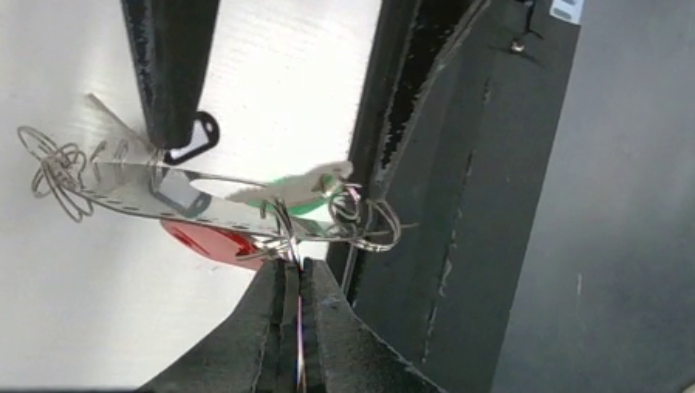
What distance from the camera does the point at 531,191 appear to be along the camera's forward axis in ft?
1.619

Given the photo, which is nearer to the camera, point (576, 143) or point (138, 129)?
point (138, 129)

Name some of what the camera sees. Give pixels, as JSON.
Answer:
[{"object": "keyring", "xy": [155, 187]}]

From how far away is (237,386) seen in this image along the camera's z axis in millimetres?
78

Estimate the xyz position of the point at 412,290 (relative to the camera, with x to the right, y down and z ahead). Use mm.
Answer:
(43, 63, 458)

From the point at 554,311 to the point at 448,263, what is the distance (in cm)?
11.0

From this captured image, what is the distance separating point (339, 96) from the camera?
416mm

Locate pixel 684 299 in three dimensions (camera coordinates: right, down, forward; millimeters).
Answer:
(285, 87, 585)

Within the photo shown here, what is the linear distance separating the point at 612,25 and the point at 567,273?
0.618ft

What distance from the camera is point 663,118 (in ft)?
1.796

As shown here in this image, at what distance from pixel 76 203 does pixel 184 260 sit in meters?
0.069

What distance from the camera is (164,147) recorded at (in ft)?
0.478

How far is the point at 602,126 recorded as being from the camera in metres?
0.519

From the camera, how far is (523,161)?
48.6cm

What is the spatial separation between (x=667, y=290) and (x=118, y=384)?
44.4cm

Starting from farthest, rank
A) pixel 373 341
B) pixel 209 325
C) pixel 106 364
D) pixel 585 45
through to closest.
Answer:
pixel 585 45
pixel 209 325
pixel 106 364
pixel 373 341

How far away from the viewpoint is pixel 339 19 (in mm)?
410

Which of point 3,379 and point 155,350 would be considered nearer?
point 3,379
